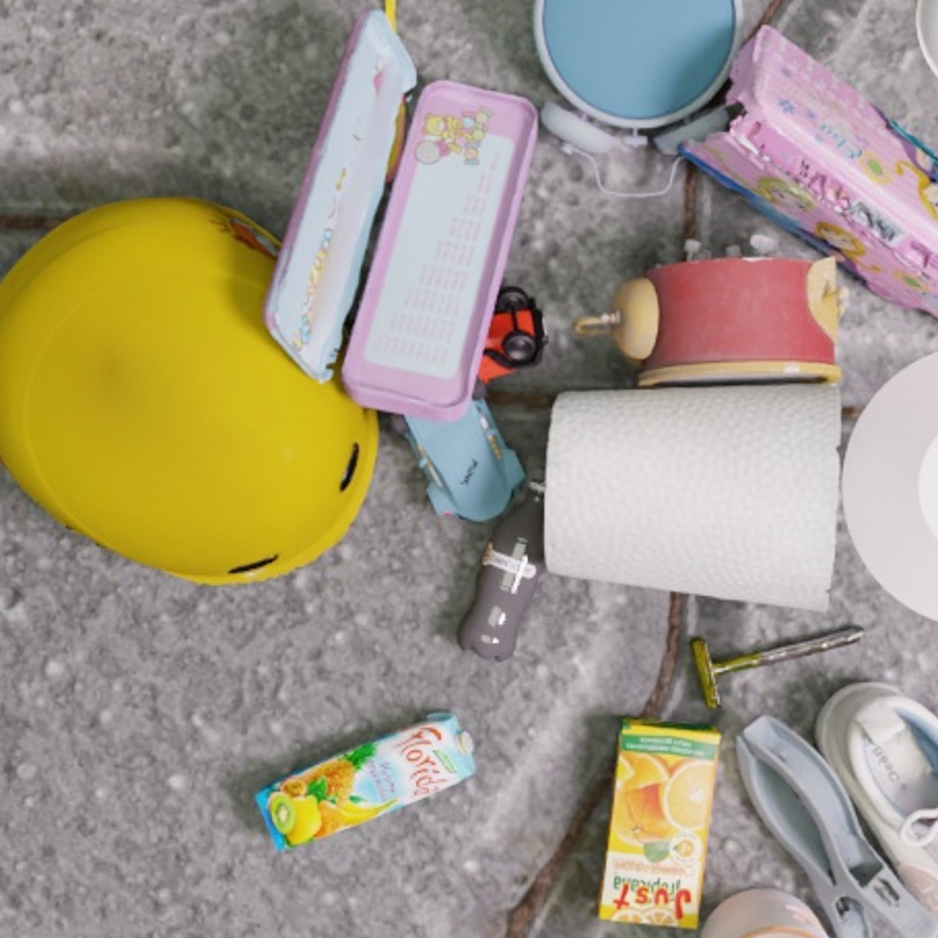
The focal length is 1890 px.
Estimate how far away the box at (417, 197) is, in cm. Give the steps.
Edges: (461, 82), (360, 407)
Physical span across the view ≈ 19.2 cm
Span in pixels = √((461 − 360)² + (407 − 82)²) = 340 px
Distance = focal length × physical span / span in pixels = 1890 × 19.2 / 340 = 106.7 cm
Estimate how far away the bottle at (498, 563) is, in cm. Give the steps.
Edges: (539, 488), (480, 658)
Physical span across the view ≈ 10.7 cm
Span in pixels = √((539 − 480)² + (658 − 488)²) = 180 px
Distance = focal length × physical span / span in pixels = 1890 × 10.7 / 180 = 112.3 cm
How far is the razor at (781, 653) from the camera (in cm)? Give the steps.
Edges: (689, 650), (863, 635)
Physical span across the view ≈ 10.6 cm
Span in pixels = √((863 − 689)² + (650 − 635)²) = 175 px
Distance = focal length × physical span / span in pixels = 1890 × 10.6 / 175 = 114.5 cm
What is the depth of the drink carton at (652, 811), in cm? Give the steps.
Edges: (671, 724), (648, 926)
Physical span across the view ≈ 12.1 cm
Span in pixels = √((671 − 648)² + (926 − 724)²) = 203 px
Distance = focal length × physical span / span in pixels = 1890 × 12.1 / 203 = 112.7 cm
